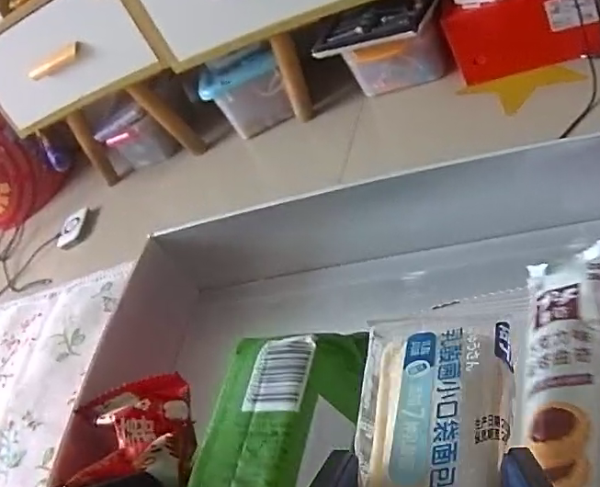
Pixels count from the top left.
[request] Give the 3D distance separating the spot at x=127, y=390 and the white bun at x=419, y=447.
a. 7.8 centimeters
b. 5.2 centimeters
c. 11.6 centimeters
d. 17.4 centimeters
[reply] d
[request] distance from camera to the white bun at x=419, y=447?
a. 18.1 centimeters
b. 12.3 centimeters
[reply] b
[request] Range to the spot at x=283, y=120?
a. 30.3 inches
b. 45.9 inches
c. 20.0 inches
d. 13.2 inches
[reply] b
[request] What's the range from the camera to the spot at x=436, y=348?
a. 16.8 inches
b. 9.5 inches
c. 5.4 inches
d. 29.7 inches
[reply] c
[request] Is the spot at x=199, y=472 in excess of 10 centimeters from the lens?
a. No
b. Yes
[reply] b
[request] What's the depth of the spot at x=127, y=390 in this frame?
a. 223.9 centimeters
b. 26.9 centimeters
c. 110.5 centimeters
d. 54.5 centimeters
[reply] b
